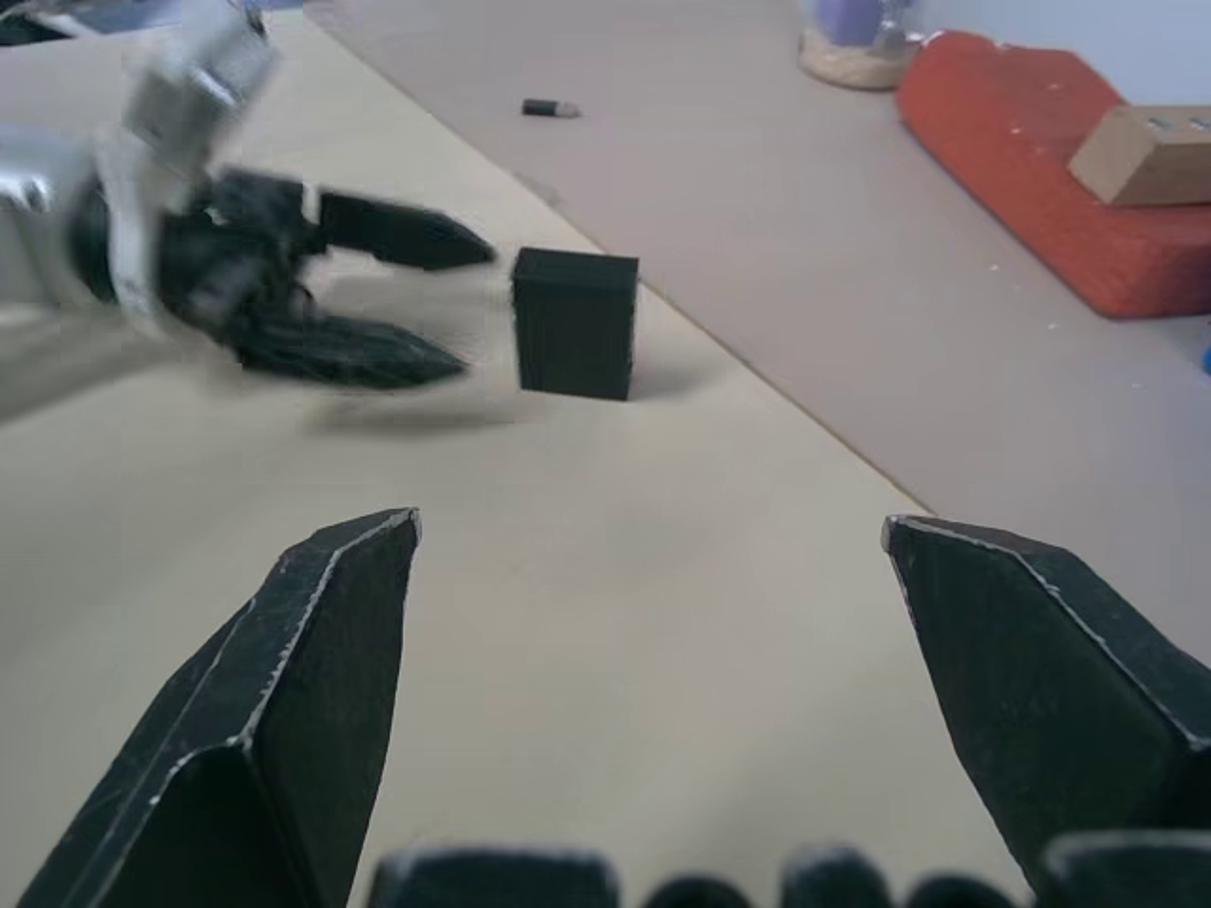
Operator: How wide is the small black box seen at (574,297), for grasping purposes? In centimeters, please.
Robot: approximately 4.2 cm
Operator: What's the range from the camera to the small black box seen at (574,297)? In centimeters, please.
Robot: approximately 25.6 cm
